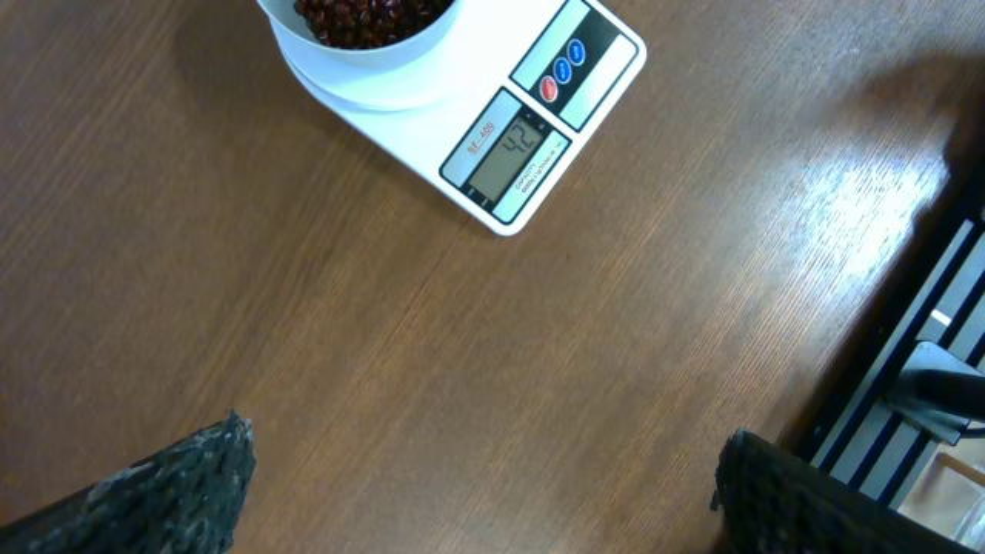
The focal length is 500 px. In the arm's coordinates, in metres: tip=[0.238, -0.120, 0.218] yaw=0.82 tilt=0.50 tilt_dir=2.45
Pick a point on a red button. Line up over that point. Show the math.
Red button: at (548, 85)
Going straight down, the gripper lands at: (503, 346)
Error right in the image ≈ 0.027 m
Error up in the image ≈ 0.163 m
Image right, in the arm's axes = (cos(yaw), sin(yaw)) = (cos(0.82), sin(0.82)) = (0.682, 0.731)
Image up, in the arm's axes = (-sin(yaw), cos(yaw)) = (-0.731, 0.682)
Move = error right · image right + error up · image up = 0.027 · (0.682, 0.731) + 0.163 · (-0.731, 0.682) = (-0.101, 0.131) m
Goal = tip + move = (0.238, -0.120) + (-0.101, 0.131) = (0.137, 0.011) m
Distance to move = √((-0.101)² + 0.131²) = 0.165 m
Already lined up (within 0.02 m)? 0.165 ≥ 0.02, so no
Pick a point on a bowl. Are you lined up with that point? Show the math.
Bowl: at (391, 56)
Going straight down, the gripper lands at: (503, 346)
Error right in the image ≈ -0.058 m
Error up in the image ≈ 0.154 m
Image right, in the arm's axes = (cos(yaw), sin(yaw)) = (cos(0.82), sin(0.82)) = (0.682, 0.731)
Image up, in the arm's axes = (-sin(yaw), cos(yaw)) = (-0.731, 0.682)
Move = error right · image right + error up · image up = -0.058 · (0.682, 0.731) + 0.154 · (-0.731, 0.682) = (-0.152, 0.063) m
Goal = tip + move = (0.238, -0.120) + (-0.152, 0.063) = (0.086, -0.057) m
Distance to move = √((-0.152)² + 0.063²) = 0.165 m
Lined up (within 0.02 m)? 0.165 ≥ 0.02, so no
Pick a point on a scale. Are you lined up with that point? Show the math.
Scale: at (487, 113)
Going straight down, the gripper lands at: (503, 346)
Error right in the image ≈ -0.011 m
Error up in the image ≈ 0.144 m
Image right, in the arm's axes = (cos(yaw), sin(yaw)) = (cos(0.82), sin(0.82)) = (0.682, 0.731)
Image up, in the arm's axes = (-sin(yaw), cos(yaw)) = (-0.731, 0.682)
Move = error right · image right + error up · image up = -0.011 · (0.682, 0.731) + 0.144 · (-0.731, 0.682) = (-0.113, 0.090) m
Goal = tip + move = (0.238, -0.120) + (-0.113, 0.090) = (0.125, -0.030) m
Distance to move = √((-0.113)² + 0.090²) = 0.144 m
Lined up (within 0.02 m)? 0.144 ≥ 0.02, so no
